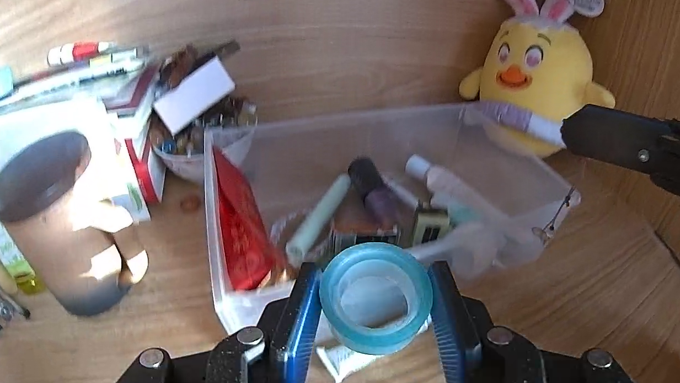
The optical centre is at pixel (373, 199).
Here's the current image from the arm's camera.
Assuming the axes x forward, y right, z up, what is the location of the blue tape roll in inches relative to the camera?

(4.8, -0.2, -1.1)

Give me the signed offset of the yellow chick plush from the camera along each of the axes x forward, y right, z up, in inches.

(13.4, 7.0, 4.7)

